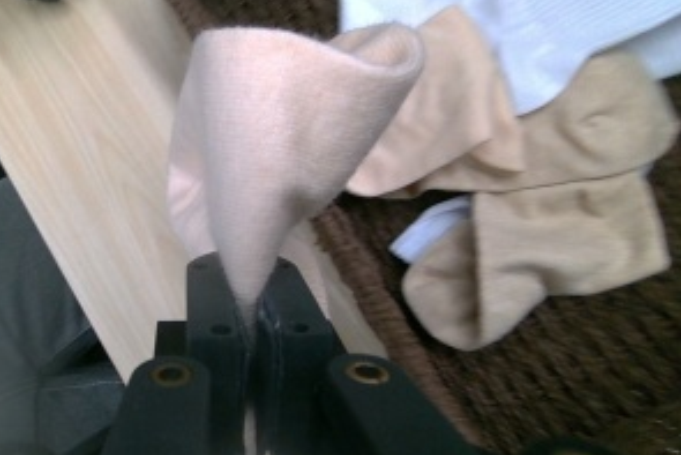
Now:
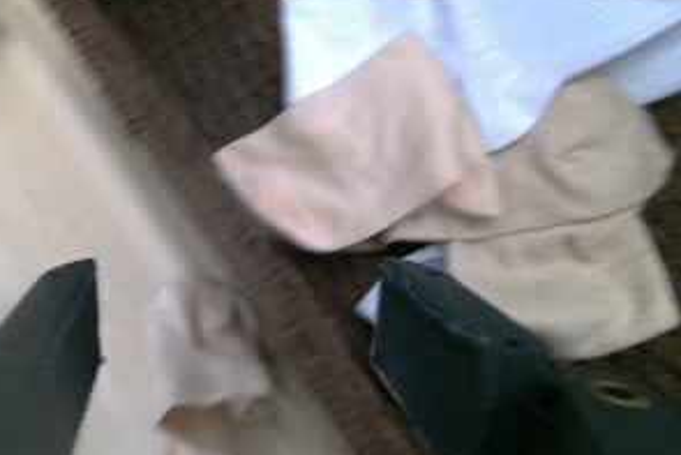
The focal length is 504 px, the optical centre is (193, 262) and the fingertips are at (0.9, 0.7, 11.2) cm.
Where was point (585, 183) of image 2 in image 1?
[600, 145]
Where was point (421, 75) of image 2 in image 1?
[463, 44]
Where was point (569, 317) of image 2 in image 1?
[573, 258]
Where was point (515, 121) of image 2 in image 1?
[544, 88]
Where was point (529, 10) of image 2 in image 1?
out of view
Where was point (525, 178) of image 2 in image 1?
[547, 139]
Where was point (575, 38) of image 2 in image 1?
[606, 15]
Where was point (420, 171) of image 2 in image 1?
[455, 129]
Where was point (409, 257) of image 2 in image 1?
[438, 207]
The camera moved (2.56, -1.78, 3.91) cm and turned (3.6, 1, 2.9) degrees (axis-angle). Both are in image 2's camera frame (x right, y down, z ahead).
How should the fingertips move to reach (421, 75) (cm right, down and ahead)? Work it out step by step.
In image 1: (463, 44)
Lens distortion: small, but the shift is too small to rely on once the turn is undone
Depth: about 22.4 cm
Right of the camera = (x - centre x) * depth / focal length = (421 - 193) * 22.4 / 504 = 10.1 cm
Down from the camera = (y - centre y) * depth / focal length = (75 - 262) * 22.4 / 504 = -8.3 cm
From the fingertips = (right, down, depth) - fingertips = (10.1, -8.3, 22.4) - (0.9, 0.7, 11.2) = (9.2, -9.0, 11.2) cm
Between the fingers? no
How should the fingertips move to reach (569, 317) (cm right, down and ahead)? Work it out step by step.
In image 1: (573, 258)
Lens distortion: small
With the camera's turn undone = (573, 258) rotated by (-3.6, -1, -2.9) degrees = (560, 271)
Shift in y = 271 - 317 = -46 px
Pixels from centre = 271 - 262 = 9 px
Depth = (focal length * move down - pixels from centre * move ahead) / shift = (504 * (-1.78) - 9 * 3.91) / (-46) = (-897.12 - 35.19) / (-46) = -932.31 / (-46) = 20.3 cm
Right of the camera: about 15.3 cm
Down from the camera: about 2.2 cm
From the fingertips = (right, down, depth) - fingertips = (15.3, 2.2, 20.3) - (0.9, 0.7, 11.2) = (14.4, 1.5, 9.1) cm
Between the fingers? no
